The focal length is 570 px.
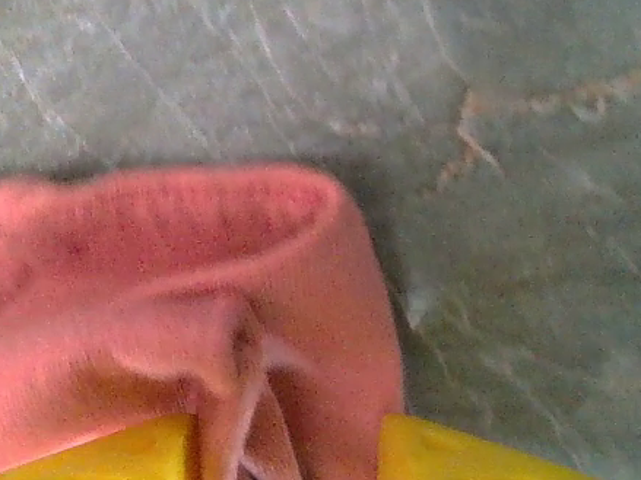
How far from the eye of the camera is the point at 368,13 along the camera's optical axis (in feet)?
0.240

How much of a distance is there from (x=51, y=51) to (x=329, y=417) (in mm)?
74

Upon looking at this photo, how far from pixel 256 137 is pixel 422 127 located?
2.5 cm

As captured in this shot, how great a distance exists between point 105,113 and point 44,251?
1.09 inches

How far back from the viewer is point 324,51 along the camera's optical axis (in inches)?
3.03

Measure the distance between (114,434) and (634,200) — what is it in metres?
0.077

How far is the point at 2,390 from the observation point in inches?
3.31

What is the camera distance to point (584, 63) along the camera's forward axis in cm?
6.9

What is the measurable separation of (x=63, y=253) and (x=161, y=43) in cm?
4.1

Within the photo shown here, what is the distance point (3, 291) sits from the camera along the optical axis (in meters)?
0.102

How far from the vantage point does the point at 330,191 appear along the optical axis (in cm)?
8.1

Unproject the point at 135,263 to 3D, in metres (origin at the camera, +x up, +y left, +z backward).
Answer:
(-0.004, 0.031, -0.095)

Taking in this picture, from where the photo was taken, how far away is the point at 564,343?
0.281ft

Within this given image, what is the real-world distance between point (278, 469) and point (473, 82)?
0.213 feet

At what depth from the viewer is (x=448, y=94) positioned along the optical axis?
0.245 ft

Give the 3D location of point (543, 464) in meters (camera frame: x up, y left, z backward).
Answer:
(-0.029, -0.028, -0.075)

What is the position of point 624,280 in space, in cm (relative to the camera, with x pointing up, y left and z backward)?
(-0.5, -4.1, -7.9)

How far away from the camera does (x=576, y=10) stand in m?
0.067
